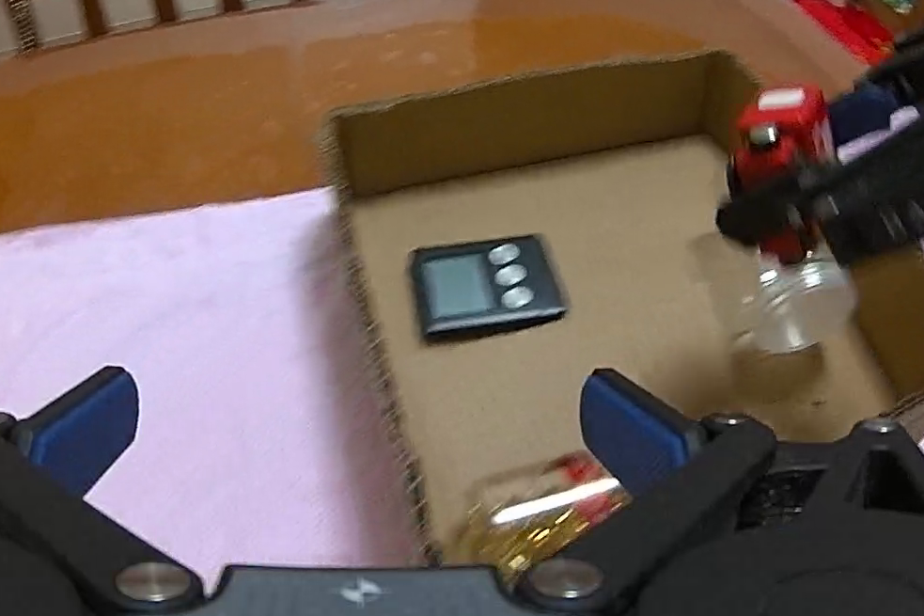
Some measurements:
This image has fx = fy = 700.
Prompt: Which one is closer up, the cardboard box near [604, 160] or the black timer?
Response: The closer one is the black timer.

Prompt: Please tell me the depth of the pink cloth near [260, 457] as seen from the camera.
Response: That's 29.0 centimeters.

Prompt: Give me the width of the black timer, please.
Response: 6.8 centimeters

